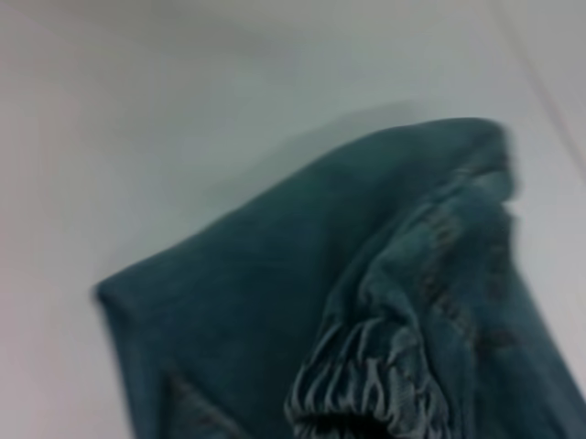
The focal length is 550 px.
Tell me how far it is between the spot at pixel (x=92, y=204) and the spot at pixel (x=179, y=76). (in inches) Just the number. 3.3
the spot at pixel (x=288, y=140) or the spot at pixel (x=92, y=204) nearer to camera spot at pixel (x=92, y=204)
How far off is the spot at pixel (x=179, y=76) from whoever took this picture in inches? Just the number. 11.3
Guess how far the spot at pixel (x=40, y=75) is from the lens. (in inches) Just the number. 10.2
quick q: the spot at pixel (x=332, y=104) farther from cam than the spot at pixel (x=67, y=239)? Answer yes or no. Yes
